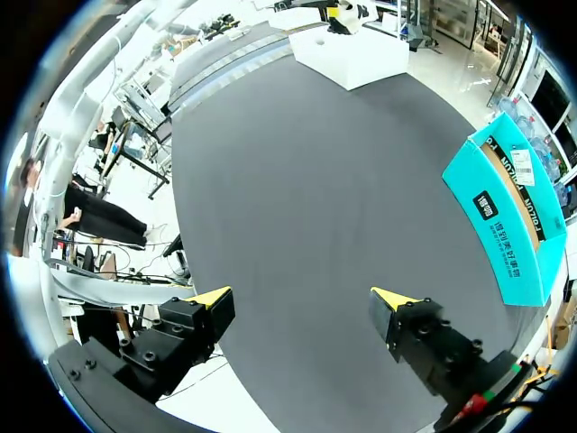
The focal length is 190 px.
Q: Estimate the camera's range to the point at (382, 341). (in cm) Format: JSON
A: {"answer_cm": 30.4}
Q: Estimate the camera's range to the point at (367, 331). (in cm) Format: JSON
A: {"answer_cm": 31.8}
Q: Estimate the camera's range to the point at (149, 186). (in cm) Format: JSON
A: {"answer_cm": 176.7}
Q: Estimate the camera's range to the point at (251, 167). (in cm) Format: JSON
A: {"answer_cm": 48.5}
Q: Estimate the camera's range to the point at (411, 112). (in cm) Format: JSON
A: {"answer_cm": 43.0}
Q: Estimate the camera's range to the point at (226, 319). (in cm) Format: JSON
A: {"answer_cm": 9.9}
